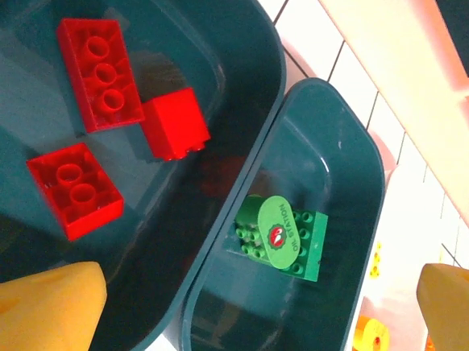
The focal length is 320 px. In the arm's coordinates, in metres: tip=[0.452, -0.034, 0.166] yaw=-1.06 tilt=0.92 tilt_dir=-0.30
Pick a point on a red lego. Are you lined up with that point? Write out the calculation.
Red lego: pixel (79, 192)
Spot straight below the gripper: (96, 237)
Gap right in the image ≈ -0.017 m
Gap up in the image ≈ 0.028 m
Image right, in the arm's axes = (cos(yaw), sin(yaw)) = (cos(-1.06), sin(-1.06)) = (0.489, -0.872)
Image up, in the arm's axes = (-sin(yaw), cos(yaw)) = (0.872, 0.489)
Move = gap right × image right + gap up × image up = -0.017 × (0.489, -0.872) + 0.028 × (0.872, 0.489) = (0.016, 0.029) m
New position = tip + move = (0.452, -0.034) + (0.016, 0.029) = (0.468, -0.005) m
Distance to move = √(0.016² + 0.029²) = 0.033 m
Lined up (within 0.02 m)? 0.033 ≥ 0.02, so no
